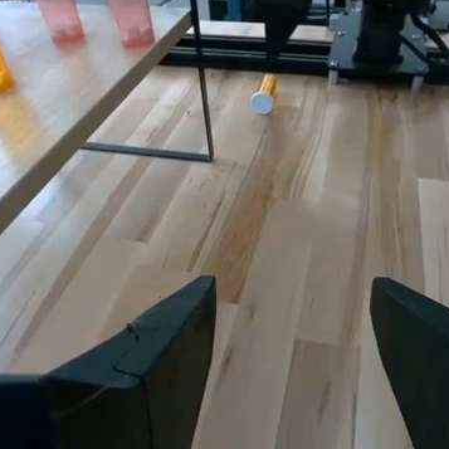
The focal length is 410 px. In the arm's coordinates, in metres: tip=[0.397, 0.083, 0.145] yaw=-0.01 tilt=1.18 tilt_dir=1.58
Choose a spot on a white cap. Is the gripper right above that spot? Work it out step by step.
White cap: at (263, 101)
Spot straight below the gripper: below the picture
Gap right in the picture ≈ -0.018 m
Gap up in the picture ≈ 0.378 m
Picture right, in the arm's axes = (cos(yaw), sin(yaw)) = (cos(-0.01), sin(-0.01)) = (1.000, -0.010)
Picture up, in the arm's axes = (-sin(yaw), cos(yaw)) = (0.010, 1.000)
Move = gap right * picture right + gap up * picture up = -0.018 * (1.000, -0.010) + 0.378 * (0.010, 1.000) = (-0.014, 0.378) m
Goal = tip + move = (0.397, 0.083) + (-0.014, 0.378) = (0.383, 0.461) m
Distance to move = sqrt((-0.014)^2 + 0.378^2) = 0.378 m
Lined up (within 0.02 m)? 0.378 >= 0.02, so no
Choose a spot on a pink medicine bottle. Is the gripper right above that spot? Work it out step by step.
Pink medicine bottle: at (133, 29)
Spot straight below the gripper: below the picture
Gap right in the picture ≈ -0.094 m
Gap up in the picture ≈ 0.207 m
Picture right, in the arm's axes = (cos(yaw), sin(yaw)) = (cos(-0.01), sin(-0.01)) = (1.000, -0.010)
Picture up, in the arm's axes = (-sin(yaw), cos(yaw)) = (0.010, 1.000)
Move = gap right * picture right + gap up * picture up = -0.094 * (1.000, -0.010) + 0.207 * (0.010, 1.000) = (-0.092, 0.208) m
Goal = tip + move = (0.397, 0.083) + (-0.092, 0.208) = (0.305, 0.291) m
Distance to move = sqrt((-0.092)^2 + 0.208^2) = 0.227 m
Lined up (within 0.02 m)? 0.227 >= 0.02, so no
